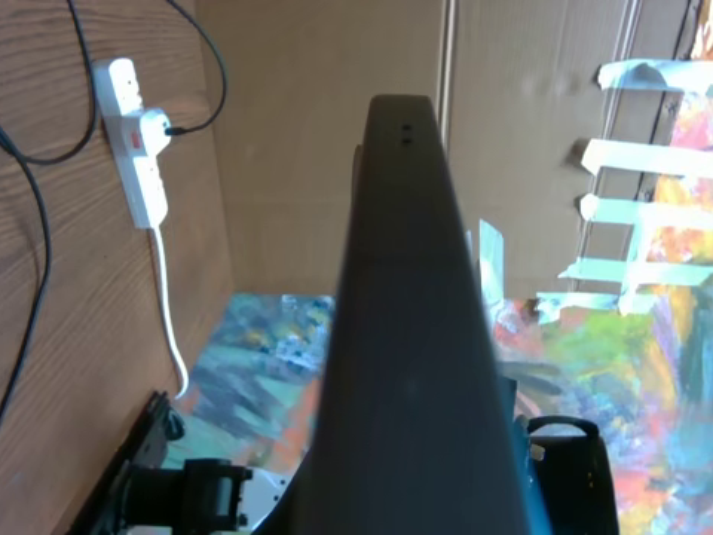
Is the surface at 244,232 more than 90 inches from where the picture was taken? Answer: No
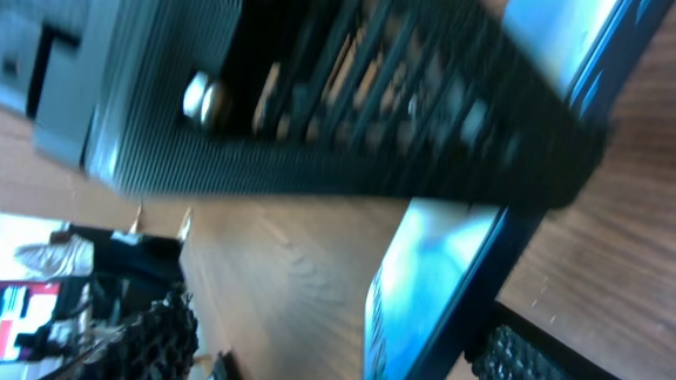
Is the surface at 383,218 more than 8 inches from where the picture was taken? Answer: Yes
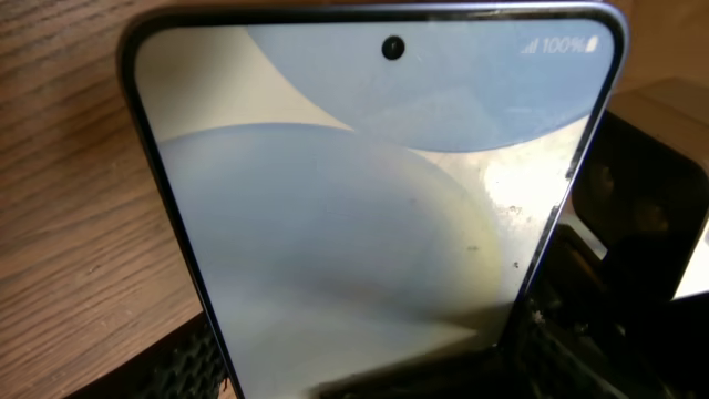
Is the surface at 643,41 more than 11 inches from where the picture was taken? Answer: Yes
